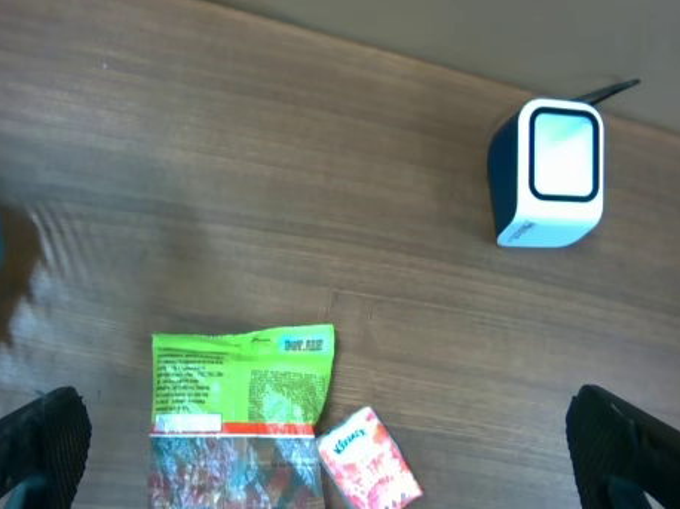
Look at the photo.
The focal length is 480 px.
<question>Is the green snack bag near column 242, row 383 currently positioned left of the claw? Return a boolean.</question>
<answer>true</answer>
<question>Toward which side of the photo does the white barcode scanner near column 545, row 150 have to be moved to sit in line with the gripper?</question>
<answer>left</answer>
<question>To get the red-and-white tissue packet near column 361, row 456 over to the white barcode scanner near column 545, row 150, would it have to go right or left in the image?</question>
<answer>right</answer>
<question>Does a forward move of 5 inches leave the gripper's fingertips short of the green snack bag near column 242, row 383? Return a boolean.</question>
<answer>true</answer>
